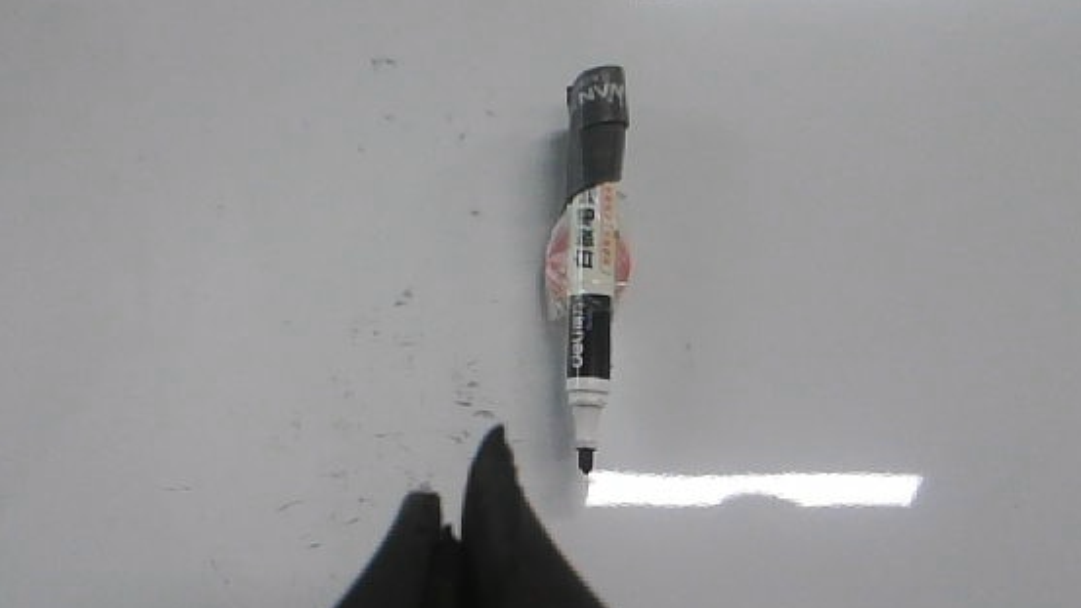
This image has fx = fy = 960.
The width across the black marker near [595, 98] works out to 1.6 cm.
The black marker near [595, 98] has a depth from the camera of 33.3 cm.
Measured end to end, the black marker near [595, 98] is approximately 13.8 cm.
